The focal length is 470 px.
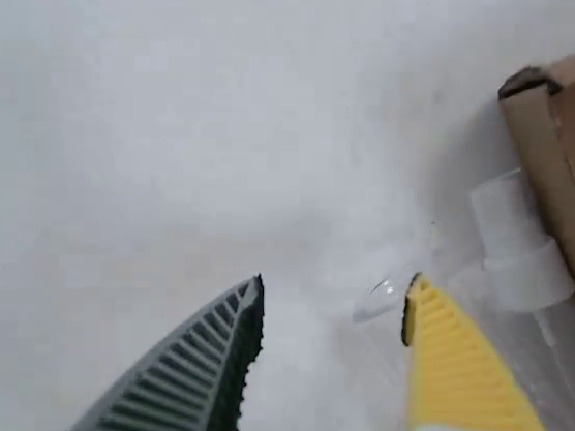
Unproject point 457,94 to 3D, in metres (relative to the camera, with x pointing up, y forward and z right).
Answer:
(0.045, 0.174, 0.063)

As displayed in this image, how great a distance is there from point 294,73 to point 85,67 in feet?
0.303

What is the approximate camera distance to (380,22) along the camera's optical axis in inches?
6.93

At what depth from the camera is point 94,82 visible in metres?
0.205

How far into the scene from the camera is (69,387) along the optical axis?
0.705ft

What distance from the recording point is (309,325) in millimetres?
184

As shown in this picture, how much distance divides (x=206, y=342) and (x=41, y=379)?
156 millimetres

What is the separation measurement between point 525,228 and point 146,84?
0.157 m

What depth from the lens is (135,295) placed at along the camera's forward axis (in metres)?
0.208

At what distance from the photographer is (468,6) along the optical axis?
16.9 cm

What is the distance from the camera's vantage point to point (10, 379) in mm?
220

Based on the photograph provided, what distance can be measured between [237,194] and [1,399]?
149 mm

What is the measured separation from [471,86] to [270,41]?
78 millimetres

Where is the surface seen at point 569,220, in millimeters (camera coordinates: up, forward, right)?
(-2, 143, 86)

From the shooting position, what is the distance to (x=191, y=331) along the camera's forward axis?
10.7 centimetres

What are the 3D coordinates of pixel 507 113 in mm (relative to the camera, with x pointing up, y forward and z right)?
(35, 161, 75)

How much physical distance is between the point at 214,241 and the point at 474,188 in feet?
0.339

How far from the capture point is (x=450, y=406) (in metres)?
0.086
